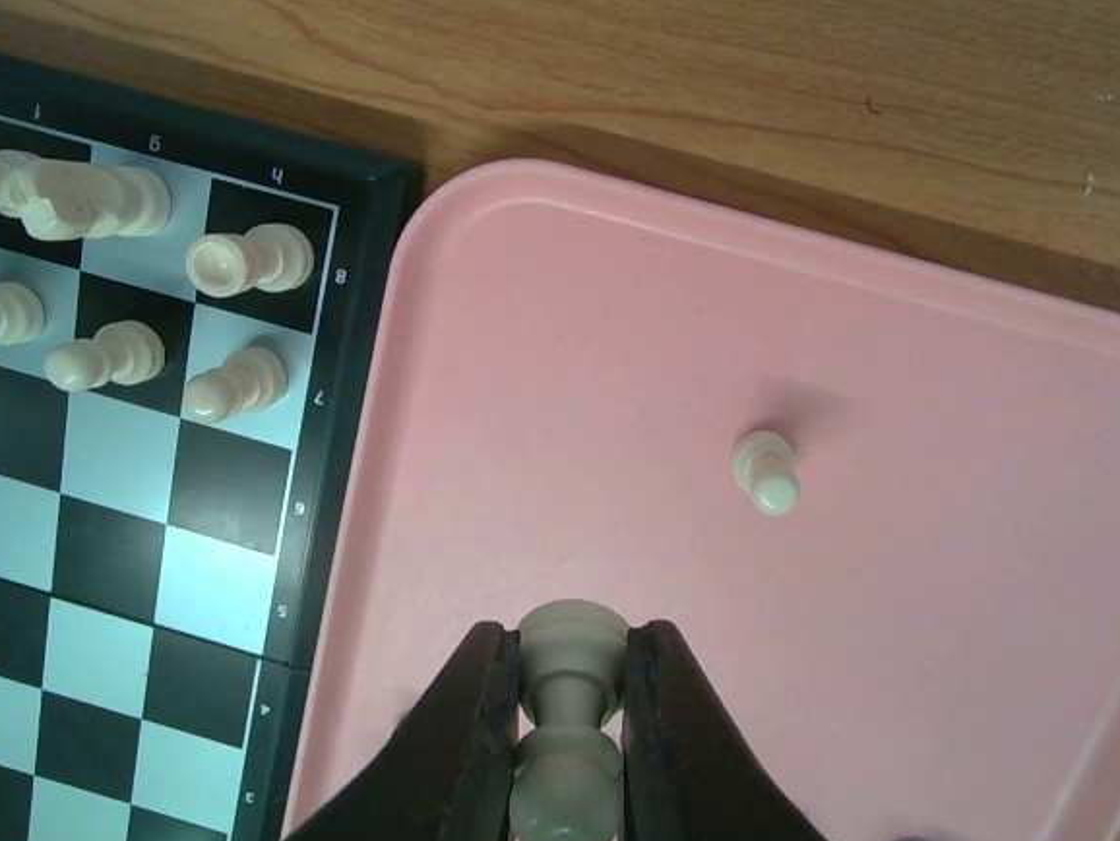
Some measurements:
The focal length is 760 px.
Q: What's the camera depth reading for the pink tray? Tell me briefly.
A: About 20.5 cm.
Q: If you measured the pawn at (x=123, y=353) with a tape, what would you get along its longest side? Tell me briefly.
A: close to 2.7 cm
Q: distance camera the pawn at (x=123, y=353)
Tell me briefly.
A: The pawn at (x=123, y=353) sits about 18.5 cm away.
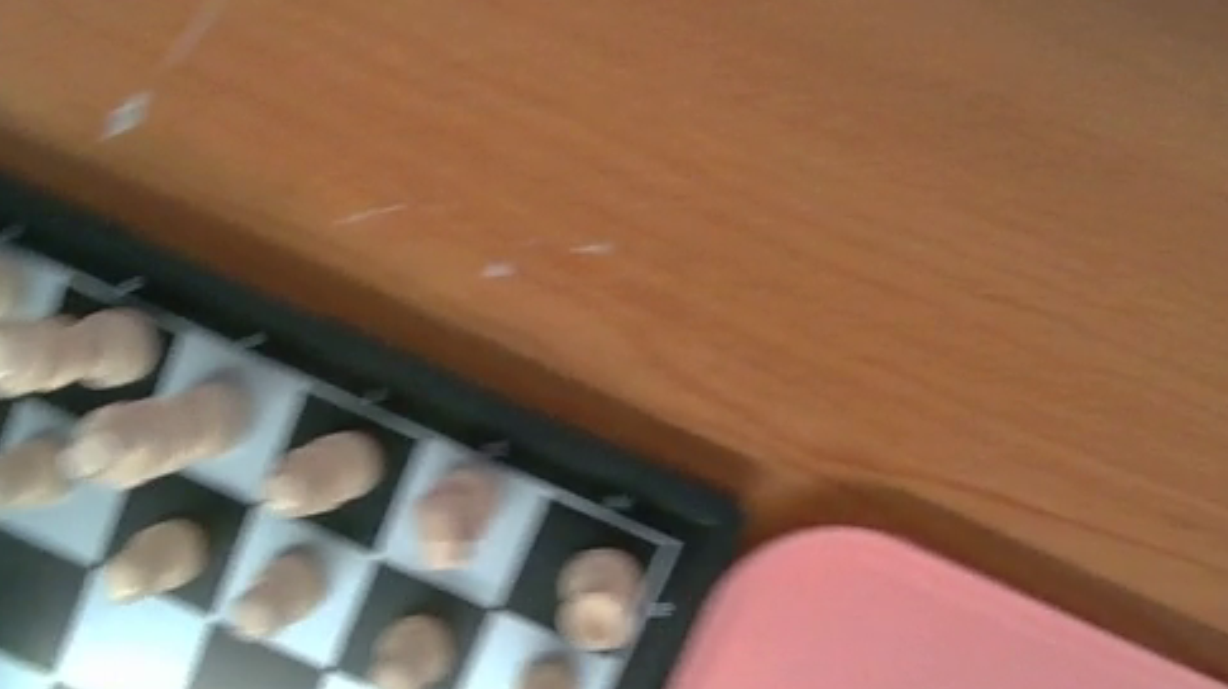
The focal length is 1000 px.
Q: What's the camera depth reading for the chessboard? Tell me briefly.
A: About 22.3 cm.
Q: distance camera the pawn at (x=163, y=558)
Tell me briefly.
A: The pawn at (x=163, y=558) sits about 23.0 cm away.
